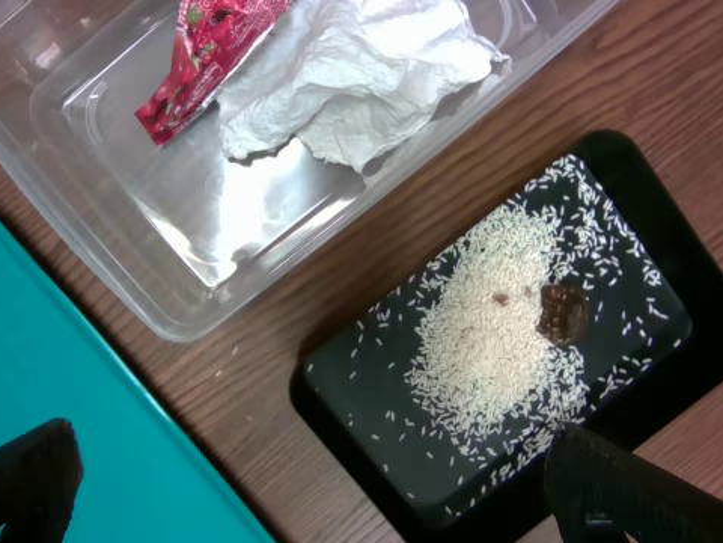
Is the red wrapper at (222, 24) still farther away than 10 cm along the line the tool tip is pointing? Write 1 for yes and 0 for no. 1
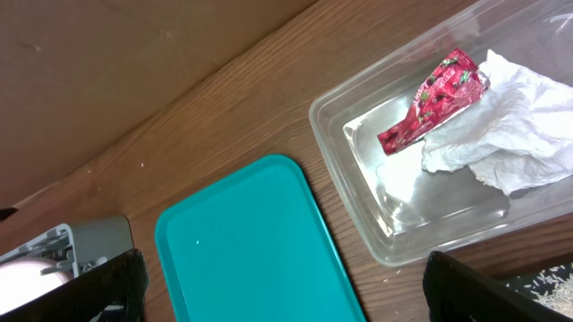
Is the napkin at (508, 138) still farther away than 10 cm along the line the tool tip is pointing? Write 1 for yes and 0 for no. 1
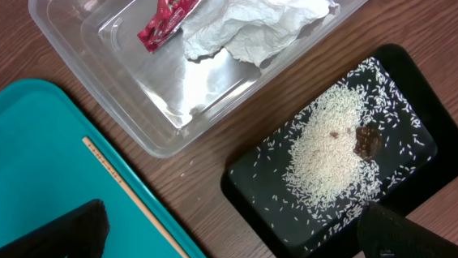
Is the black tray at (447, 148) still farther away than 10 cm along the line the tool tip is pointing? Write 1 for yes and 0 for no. 1
